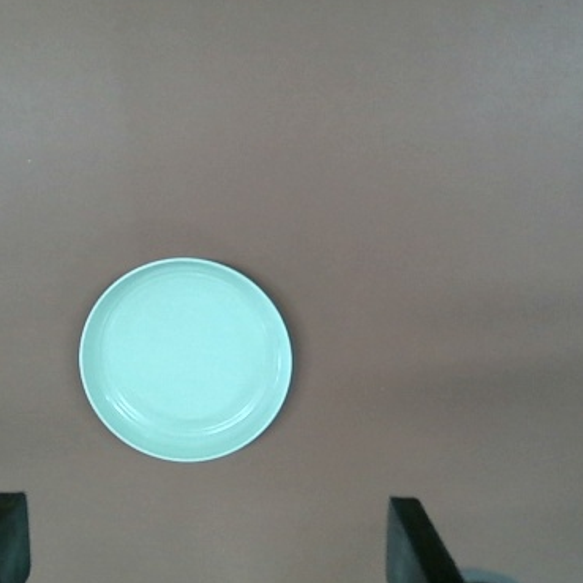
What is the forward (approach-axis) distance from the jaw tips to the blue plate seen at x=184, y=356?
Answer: 42.6 cm
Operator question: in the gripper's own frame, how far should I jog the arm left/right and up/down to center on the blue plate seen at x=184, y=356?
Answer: left 5.2 cm; down 5.5 cm
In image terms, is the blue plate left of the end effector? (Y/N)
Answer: Y
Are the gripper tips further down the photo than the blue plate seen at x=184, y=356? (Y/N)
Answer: Y
